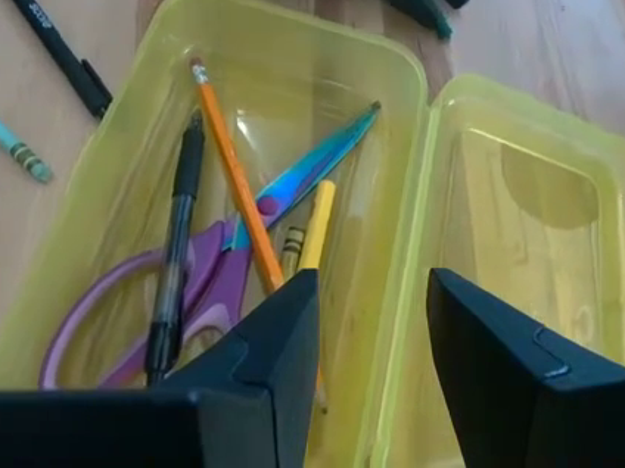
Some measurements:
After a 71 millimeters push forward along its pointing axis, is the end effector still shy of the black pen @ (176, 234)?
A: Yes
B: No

A

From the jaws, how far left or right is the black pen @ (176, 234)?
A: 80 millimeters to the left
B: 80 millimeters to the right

A

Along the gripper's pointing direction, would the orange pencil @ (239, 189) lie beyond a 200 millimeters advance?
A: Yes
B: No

B

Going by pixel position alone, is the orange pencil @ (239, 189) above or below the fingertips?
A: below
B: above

B

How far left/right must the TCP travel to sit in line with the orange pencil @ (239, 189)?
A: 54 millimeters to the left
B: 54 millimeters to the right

A

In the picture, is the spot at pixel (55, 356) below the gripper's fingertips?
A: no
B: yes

B

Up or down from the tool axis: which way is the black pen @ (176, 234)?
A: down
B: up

A

